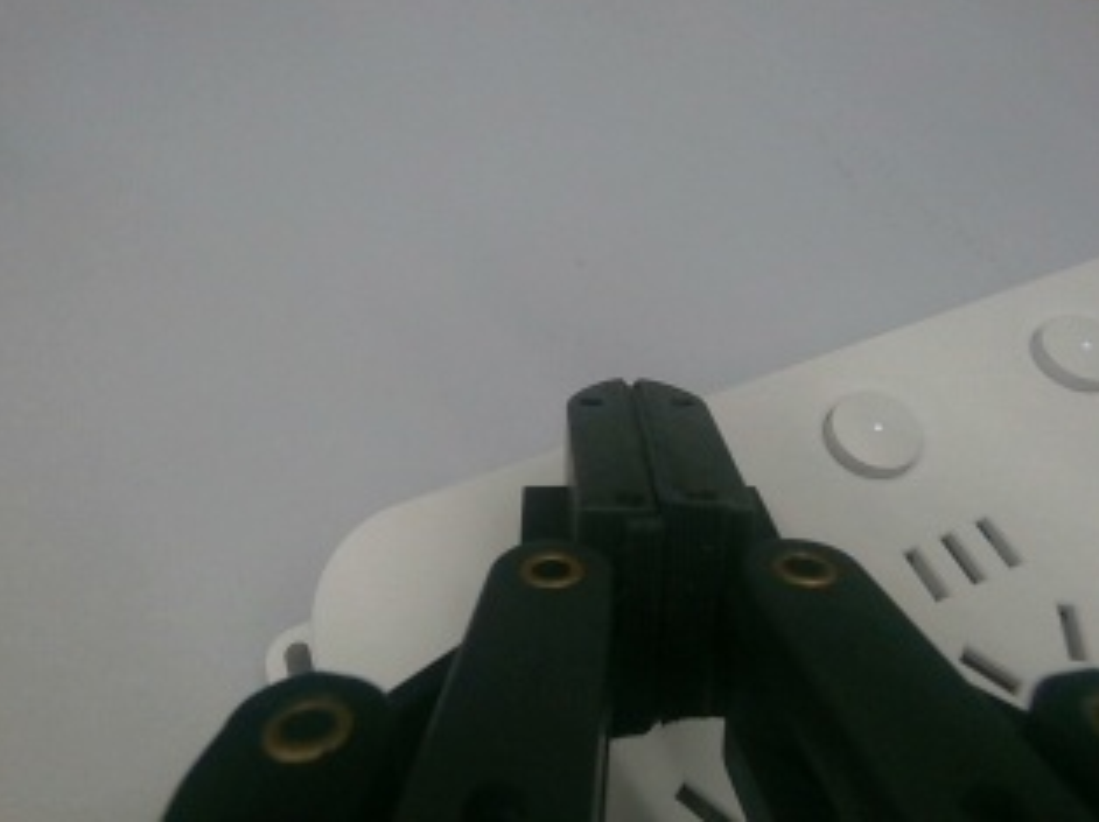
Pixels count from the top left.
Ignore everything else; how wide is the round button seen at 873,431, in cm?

Maybe 1.5 centimetres.

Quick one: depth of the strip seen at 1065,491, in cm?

The camera is 11.5 centimetres from the strip seen at 1065,491.

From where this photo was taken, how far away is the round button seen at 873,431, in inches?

Roughly 4.6 inches.

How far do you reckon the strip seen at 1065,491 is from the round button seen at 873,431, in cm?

Somewhere around 3.0 centimetres.

